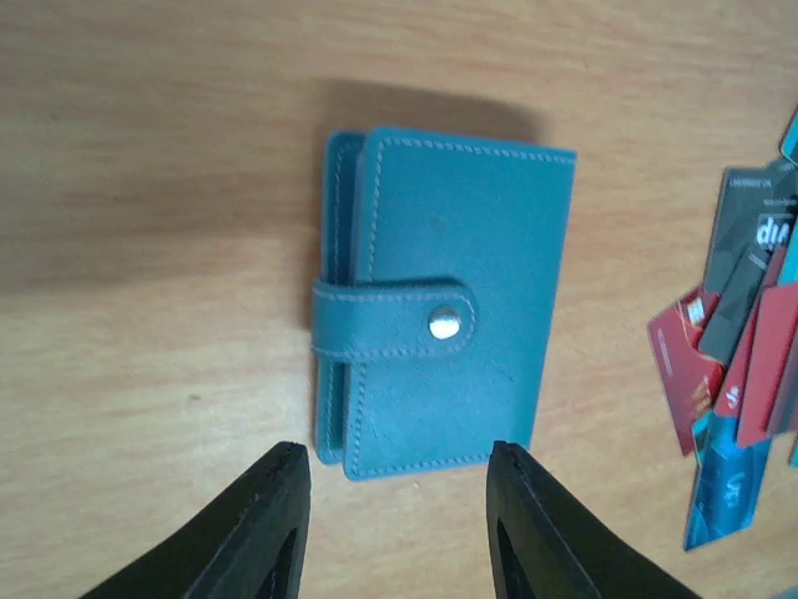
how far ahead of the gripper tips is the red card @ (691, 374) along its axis 11.8 centimeters
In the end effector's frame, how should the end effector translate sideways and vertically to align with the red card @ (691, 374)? Right: 13.6 centimeters and down: 6.0 centimeters
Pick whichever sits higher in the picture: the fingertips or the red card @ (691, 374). The red card @ (691, 374)
